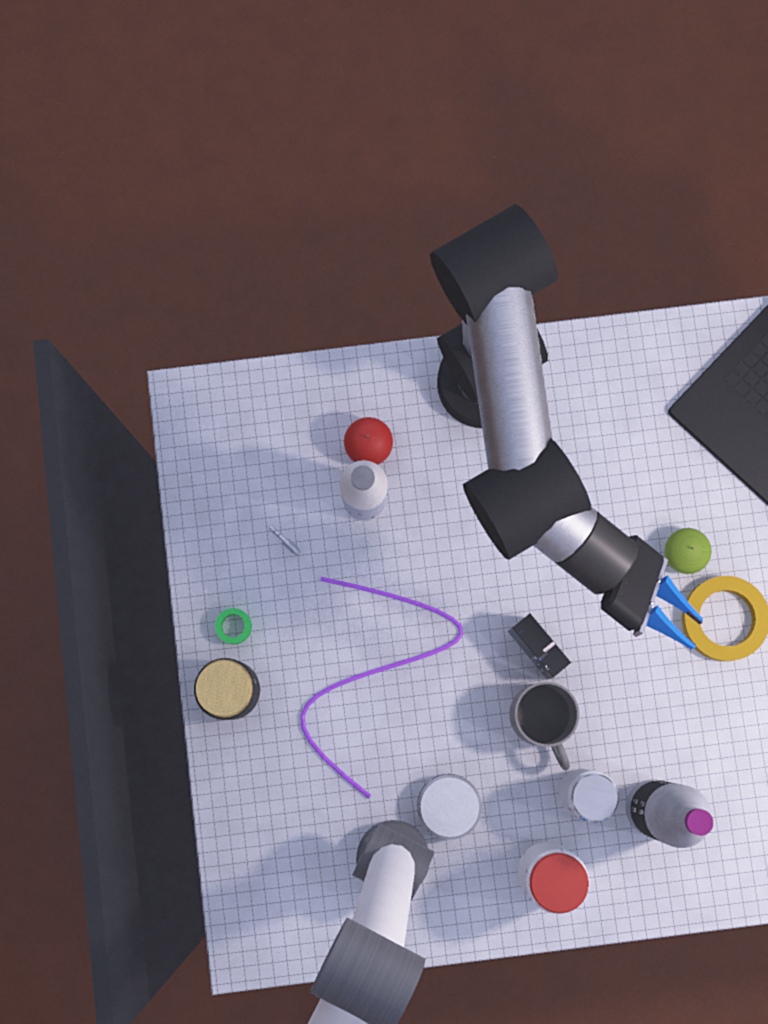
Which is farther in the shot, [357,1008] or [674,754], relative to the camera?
[674,754]

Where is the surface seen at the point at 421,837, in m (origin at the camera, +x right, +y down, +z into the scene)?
(0.049, 0.429, 1.964)

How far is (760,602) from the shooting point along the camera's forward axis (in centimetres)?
201.6

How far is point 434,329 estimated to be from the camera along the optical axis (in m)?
2.929

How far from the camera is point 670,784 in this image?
6.061 ft

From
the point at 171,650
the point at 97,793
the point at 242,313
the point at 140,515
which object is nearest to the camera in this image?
the point at 97,793

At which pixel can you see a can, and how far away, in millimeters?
(449, 806), 1968 millimeters

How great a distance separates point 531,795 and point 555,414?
52.4 cm

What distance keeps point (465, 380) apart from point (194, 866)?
1.192 meters

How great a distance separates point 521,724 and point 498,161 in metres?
1.380

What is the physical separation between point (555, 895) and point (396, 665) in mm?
376

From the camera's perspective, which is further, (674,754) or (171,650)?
(171,650)

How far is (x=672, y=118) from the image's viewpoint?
117.70 inches

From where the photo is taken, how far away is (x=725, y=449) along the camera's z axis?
2.058 m

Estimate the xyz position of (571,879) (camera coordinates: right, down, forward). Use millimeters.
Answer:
(232, 454, 1842)

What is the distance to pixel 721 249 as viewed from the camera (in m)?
2.951

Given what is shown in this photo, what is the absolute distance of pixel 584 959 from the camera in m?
2.759

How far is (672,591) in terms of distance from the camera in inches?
66.45
